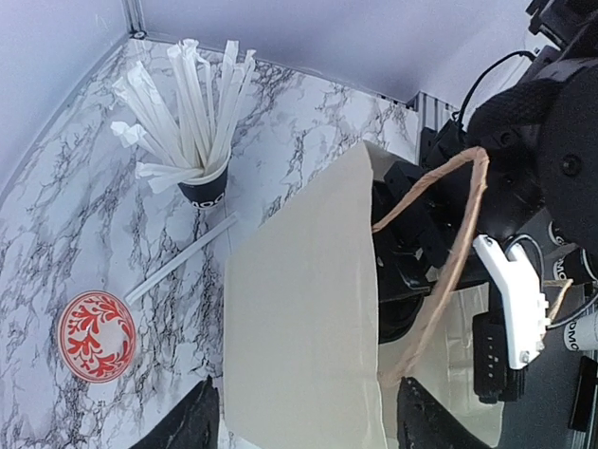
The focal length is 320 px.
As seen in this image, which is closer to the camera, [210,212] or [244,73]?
[244,73]

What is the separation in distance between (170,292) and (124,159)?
24.5 centimetres

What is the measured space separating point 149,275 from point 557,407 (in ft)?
2.529

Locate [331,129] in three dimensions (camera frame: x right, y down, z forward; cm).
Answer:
(5.8, -17.3, 56.5)

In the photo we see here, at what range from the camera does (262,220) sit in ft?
1.562

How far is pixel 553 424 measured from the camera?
0.395 meters

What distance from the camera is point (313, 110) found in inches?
22.74

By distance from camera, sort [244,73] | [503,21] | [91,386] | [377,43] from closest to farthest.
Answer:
1. [244,73]
2. [91,386]
3. [503,21]
4. [377,43]

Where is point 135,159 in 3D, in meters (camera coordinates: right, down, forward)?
(-0.274, -0.109, 0.485)

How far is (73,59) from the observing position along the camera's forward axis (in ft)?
1.663

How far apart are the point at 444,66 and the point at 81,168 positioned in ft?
2.434

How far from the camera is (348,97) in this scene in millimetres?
608

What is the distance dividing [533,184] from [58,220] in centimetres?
58.8

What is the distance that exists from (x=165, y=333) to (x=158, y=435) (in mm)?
373

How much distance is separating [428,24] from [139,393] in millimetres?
791

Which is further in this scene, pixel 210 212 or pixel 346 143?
pixel 346 143

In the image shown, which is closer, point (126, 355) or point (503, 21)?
point (126, 355)

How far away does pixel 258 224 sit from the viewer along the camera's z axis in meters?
0.472

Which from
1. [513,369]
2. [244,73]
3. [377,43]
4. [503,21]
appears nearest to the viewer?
[513,369]

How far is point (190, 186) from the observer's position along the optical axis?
15.14 inches

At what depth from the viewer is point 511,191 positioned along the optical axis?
13.6 centimetres

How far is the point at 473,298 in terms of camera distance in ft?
0.738

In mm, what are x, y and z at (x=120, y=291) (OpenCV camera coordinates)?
(-254, 94, 401)
